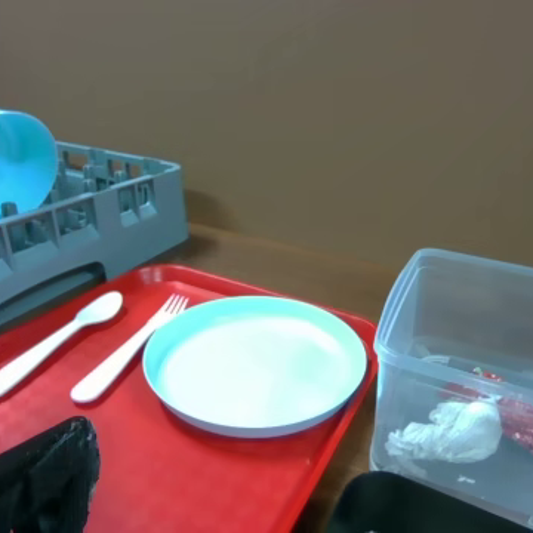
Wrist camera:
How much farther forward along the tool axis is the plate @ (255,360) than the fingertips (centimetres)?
~27.4 cm.

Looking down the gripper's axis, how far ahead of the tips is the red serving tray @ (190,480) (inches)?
~5.7 in.

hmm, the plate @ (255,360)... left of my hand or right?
Left.

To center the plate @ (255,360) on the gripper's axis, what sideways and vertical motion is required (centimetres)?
6.6 cm to the left / 17.9 cm down.

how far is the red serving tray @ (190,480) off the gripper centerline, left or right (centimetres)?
8.9 cm to the left.

